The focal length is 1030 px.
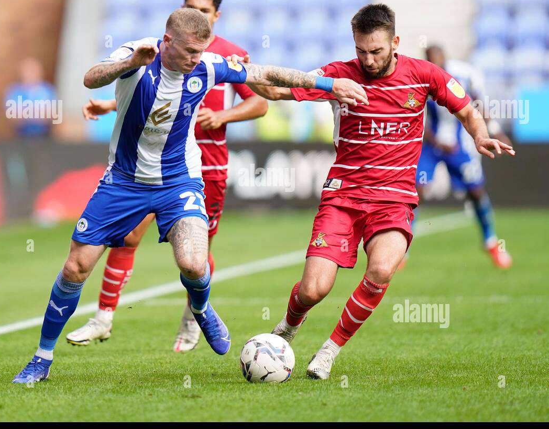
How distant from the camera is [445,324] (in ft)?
26.5

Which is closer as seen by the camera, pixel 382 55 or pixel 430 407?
pixel 430 407

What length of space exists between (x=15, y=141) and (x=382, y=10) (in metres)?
11.3

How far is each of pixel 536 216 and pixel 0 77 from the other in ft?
48.6

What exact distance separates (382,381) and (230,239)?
9.05 metres

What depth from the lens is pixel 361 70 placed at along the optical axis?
618 cm

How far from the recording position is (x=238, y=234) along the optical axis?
1524cm

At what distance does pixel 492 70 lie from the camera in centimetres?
2158

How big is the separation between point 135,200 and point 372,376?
1.70 metres

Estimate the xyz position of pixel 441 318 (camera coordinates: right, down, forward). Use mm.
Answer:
(1353, 841, 8357)

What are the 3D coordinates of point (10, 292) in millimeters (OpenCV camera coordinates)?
(-2637, 778, 10295)

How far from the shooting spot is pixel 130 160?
6.03m

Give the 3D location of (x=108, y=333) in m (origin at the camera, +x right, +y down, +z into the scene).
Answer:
(-1.17, 0.84, 7.23)

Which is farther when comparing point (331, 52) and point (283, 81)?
point (331, 52)

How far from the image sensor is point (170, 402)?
5117 mm

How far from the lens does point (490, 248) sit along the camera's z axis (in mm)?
11594

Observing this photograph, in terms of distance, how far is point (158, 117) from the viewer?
5.91 m

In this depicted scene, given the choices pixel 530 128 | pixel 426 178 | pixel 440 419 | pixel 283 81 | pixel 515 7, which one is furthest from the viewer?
pixel 515 7

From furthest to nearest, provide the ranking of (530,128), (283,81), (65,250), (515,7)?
(515,7) > (530,128) > (65,250) > (283,81)

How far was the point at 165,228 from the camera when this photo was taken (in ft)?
20.0

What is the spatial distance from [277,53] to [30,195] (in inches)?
319

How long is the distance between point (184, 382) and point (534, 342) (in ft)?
8.92

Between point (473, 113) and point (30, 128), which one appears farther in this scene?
point (30, 128)
